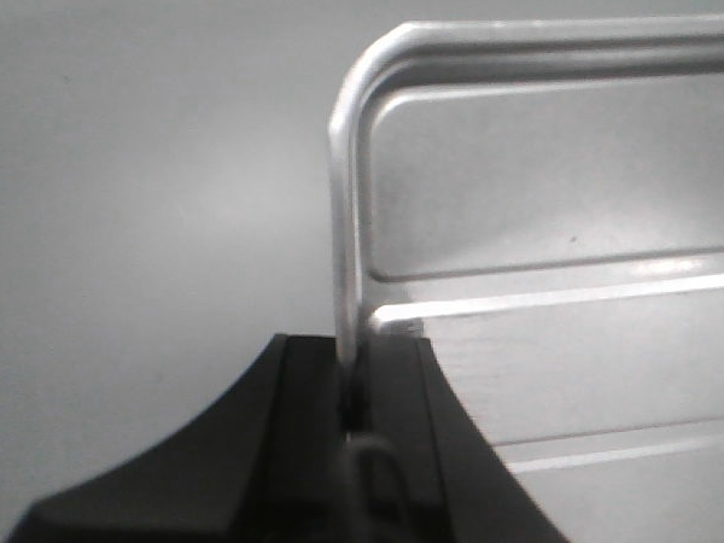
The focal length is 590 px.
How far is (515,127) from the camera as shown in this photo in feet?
0.467

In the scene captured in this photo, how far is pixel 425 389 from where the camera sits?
9.9 cm

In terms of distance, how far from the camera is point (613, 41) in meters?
0.131

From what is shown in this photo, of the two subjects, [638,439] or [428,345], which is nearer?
[428,345]

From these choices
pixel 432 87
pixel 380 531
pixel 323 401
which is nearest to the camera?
pixel 380 531

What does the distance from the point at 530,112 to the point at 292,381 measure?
0.284ft

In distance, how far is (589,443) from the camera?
6.82 inches

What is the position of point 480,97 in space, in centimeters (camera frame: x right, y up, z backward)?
(2.7, 4.0, -13.7)

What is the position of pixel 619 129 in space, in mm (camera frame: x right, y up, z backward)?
(62, 35, -147)

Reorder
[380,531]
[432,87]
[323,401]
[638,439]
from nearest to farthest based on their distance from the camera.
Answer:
[380,531] → [323,401] → [432,87] → [638,439]

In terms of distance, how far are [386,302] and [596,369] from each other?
2.53 inches

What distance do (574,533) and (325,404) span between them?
4.81 inches

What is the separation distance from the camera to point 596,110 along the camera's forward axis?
5.67 inches

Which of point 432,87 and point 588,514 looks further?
point 588,514

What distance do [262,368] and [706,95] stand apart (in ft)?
0.409

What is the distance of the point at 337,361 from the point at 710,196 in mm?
112

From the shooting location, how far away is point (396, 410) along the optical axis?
0.091 metres

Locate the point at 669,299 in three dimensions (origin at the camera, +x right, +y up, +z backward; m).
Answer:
(0.083, -0.008, -0.166)

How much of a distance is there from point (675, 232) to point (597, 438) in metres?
0.061

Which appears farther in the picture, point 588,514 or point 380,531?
point 588,514

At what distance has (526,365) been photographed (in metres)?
0.164

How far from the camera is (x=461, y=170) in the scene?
14.4cm

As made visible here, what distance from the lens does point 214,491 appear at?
66mm
